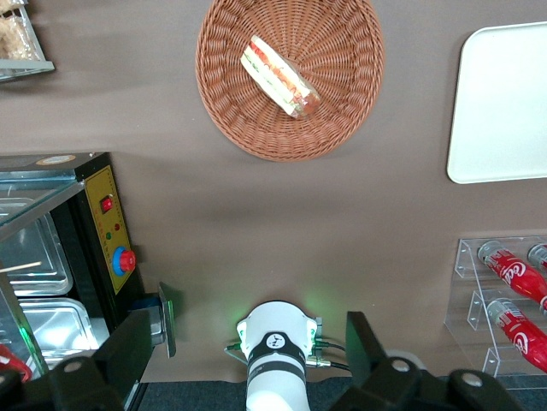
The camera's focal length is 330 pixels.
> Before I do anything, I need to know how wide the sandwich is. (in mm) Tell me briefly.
The real width of the sandwich is roughly 53 mm.
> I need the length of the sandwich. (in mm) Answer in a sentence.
From one end to the other, the sandwich is roughly 148 mm.
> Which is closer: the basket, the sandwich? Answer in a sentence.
In this photo, of the basket and the sandwich, the one closer to the camera is the sandwich.
